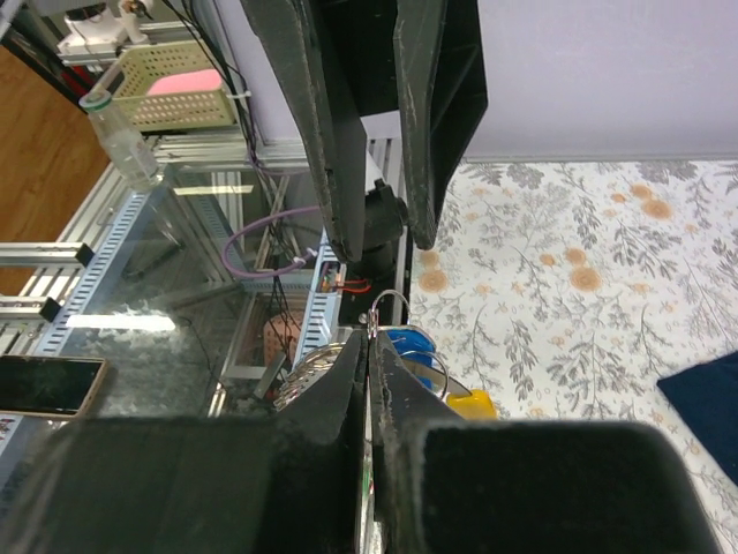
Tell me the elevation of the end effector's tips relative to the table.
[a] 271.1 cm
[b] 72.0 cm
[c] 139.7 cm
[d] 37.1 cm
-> [d] 37.1 cm
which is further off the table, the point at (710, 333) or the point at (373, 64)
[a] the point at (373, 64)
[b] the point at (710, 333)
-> [a] the point at (373, 64)
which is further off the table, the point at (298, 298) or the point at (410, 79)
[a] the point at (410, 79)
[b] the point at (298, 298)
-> [a] the point at (410, 79)
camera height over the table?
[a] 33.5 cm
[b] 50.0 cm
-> [b] 50.0 cm
